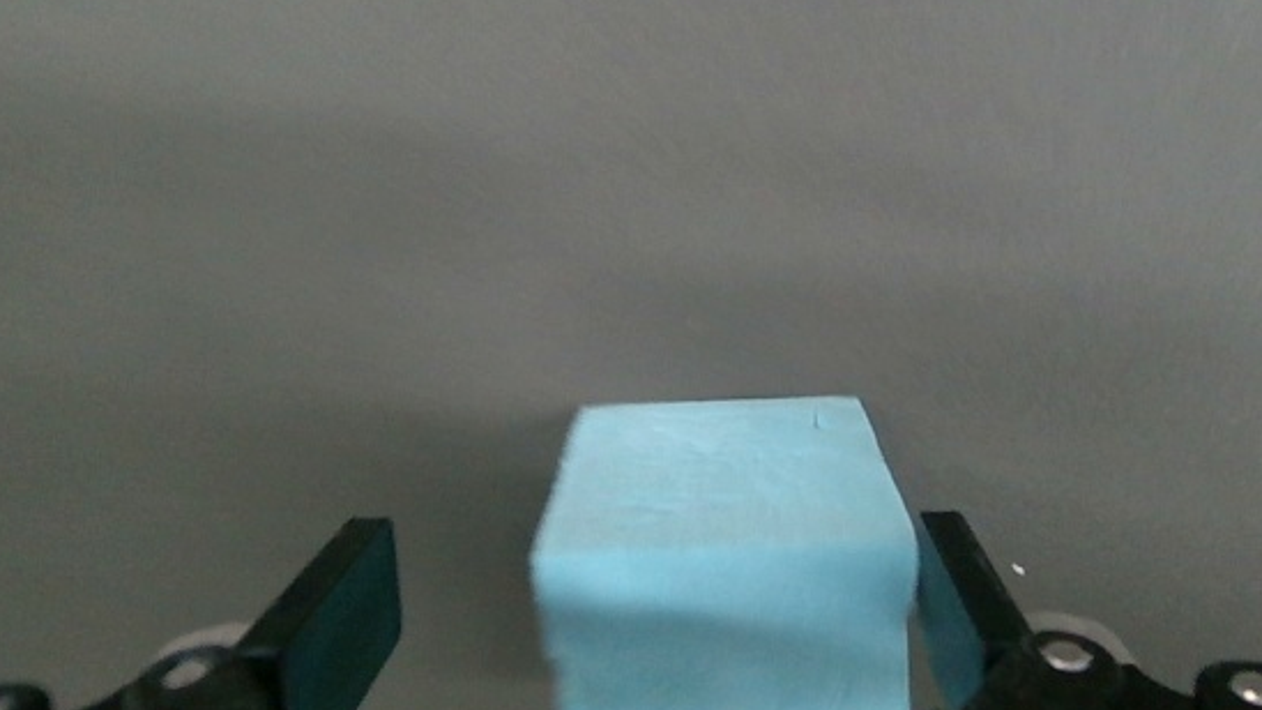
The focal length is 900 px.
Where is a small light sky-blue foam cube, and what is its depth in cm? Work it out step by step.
Location: (721, 559)
Opposite edges: (535, 587), (913, 587)
Apparent size = 913 - 535 = 378 px
Physical size ≈ 6.2 cm
Distance from the camera = focal length * physical size / apparent size = 900 * 6.2 / 378 = 14.8 cm
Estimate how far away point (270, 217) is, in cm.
19.5
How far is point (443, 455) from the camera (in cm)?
20.6
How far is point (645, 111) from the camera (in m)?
0.190
